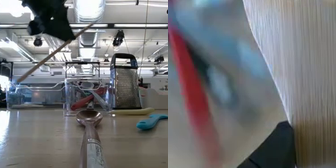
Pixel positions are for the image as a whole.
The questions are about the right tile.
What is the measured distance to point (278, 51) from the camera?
78 millimetres

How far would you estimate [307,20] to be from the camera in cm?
7.3

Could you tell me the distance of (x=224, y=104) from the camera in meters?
0.32

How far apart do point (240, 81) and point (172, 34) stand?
89mm

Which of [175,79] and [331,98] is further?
[175,79]

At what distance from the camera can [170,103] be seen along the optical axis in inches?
13.40

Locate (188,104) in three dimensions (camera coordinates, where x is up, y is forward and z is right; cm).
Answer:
(-2.1, 30.4, -6.2)

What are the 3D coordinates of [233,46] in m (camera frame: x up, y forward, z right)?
(0.042, 0.325, -0.019)

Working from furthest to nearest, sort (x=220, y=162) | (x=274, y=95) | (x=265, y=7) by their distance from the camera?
(x=274, y=95) → (x=220, y=162) → (x=265, y=7)

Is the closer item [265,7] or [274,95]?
[265,7]

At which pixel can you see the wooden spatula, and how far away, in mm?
[325,38], 74 mm

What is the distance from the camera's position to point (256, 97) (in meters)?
0.33

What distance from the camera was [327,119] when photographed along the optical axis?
0.08 metres

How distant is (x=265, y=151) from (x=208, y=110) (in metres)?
0.23

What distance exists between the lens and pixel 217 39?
0.32 metres

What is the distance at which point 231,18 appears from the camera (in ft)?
1.32

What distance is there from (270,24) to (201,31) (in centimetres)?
25.7
